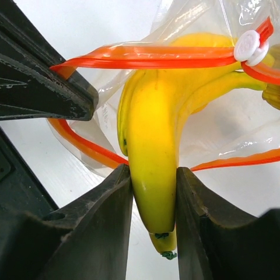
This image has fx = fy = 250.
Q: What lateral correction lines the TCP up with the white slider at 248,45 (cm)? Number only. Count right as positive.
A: 4.7
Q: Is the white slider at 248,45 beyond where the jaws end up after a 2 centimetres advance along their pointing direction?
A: Yes
